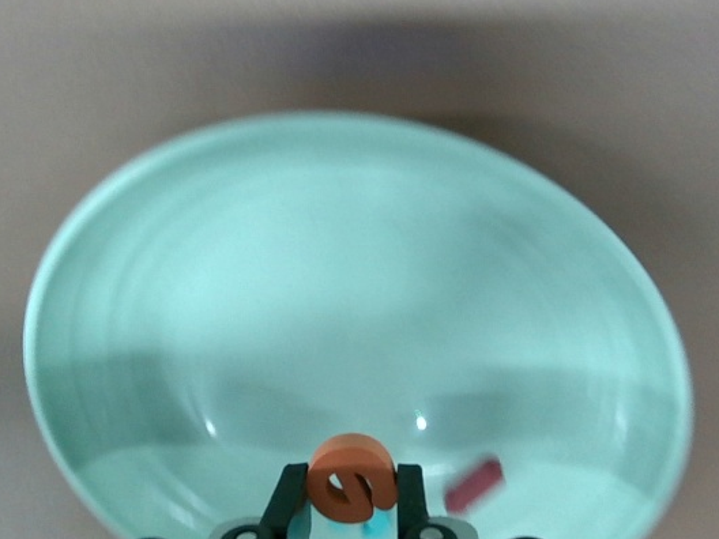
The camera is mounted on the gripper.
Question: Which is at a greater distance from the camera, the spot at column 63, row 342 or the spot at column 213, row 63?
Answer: spot at column 63, row 342

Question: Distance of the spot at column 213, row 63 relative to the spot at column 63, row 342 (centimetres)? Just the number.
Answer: 9.4

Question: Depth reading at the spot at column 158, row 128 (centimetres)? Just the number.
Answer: 14.8

